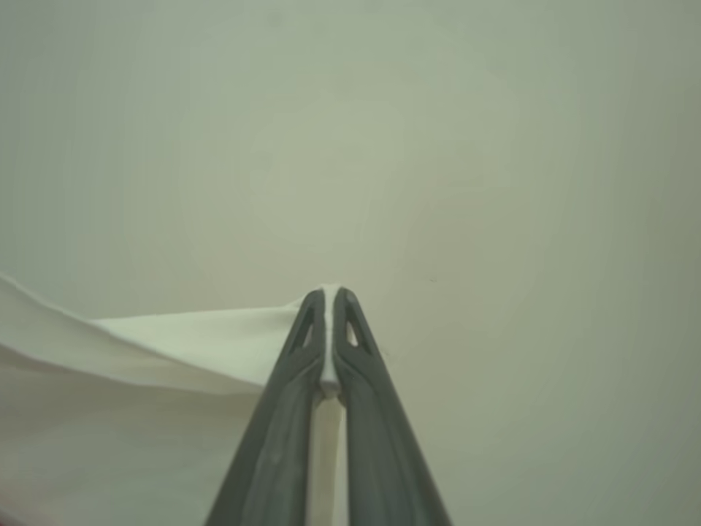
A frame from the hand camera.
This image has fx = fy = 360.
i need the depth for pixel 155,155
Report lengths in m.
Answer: Approximately 0.330 m
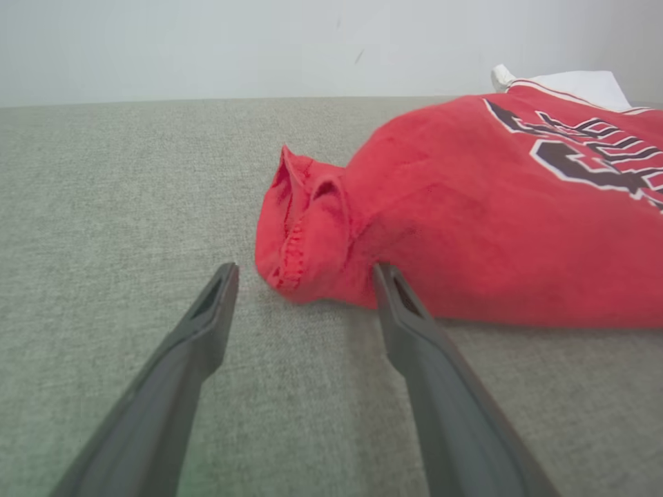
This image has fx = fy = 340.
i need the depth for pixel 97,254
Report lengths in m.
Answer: Approximately 0.115 m
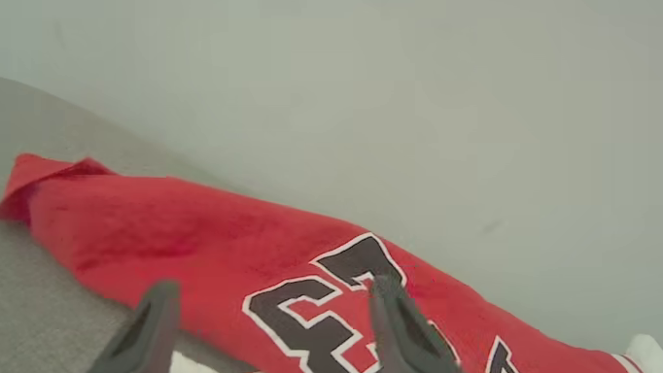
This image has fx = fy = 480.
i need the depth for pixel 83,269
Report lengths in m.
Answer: Approximately 0.227 m
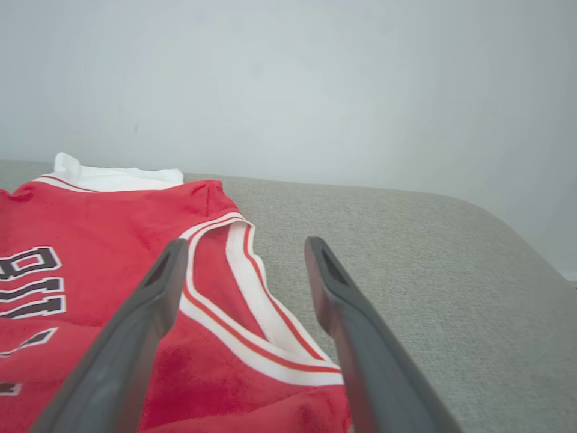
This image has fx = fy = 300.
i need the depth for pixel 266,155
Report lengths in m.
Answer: Approximately 0.481 m
